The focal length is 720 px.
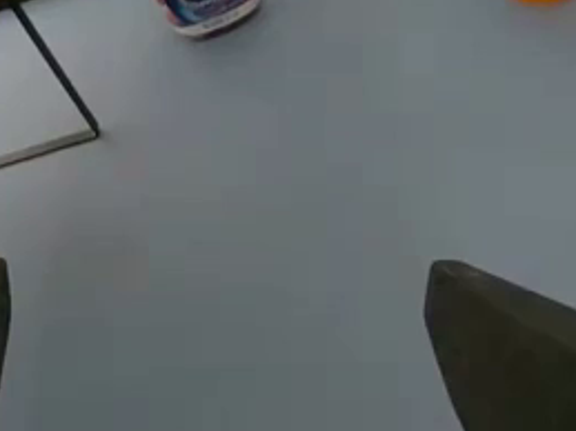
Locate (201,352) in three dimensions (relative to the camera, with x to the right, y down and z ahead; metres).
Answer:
(-0.044, 0.068, 0.363)

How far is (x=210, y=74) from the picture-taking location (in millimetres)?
493

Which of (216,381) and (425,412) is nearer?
(425,412)

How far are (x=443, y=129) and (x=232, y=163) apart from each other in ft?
0.397

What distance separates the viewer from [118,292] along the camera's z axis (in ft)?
1.311

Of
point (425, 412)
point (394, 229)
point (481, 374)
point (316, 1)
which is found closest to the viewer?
point (481, 374)

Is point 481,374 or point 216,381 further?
point 216,381

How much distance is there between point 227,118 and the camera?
1.516 feet

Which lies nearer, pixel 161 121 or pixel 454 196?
pixel 454 196

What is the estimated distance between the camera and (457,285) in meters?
0.104

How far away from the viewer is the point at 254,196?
41.5 centimetres

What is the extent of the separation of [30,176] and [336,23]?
23.5cm

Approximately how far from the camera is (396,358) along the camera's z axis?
1.100 ft

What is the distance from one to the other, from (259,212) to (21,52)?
0.310 m

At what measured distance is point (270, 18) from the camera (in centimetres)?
51.3

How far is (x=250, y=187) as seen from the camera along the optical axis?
42.2 centimetres

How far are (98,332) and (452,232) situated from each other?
0.189m

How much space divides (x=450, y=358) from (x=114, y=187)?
0.374 metres

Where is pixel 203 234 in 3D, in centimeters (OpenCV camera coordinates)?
(-4.9, 1.1, 41.0)

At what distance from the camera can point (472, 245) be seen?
1.182ft

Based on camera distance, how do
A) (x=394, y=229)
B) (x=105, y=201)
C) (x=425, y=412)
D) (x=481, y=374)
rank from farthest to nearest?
1. (x=105, y=201)
2. (x=394, y=229)
3. (x=425, y=412)
4. (x=481, y=374)

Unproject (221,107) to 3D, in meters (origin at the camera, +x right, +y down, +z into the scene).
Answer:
(-0.045, -0.071, 0.469)

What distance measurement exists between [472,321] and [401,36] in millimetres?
387
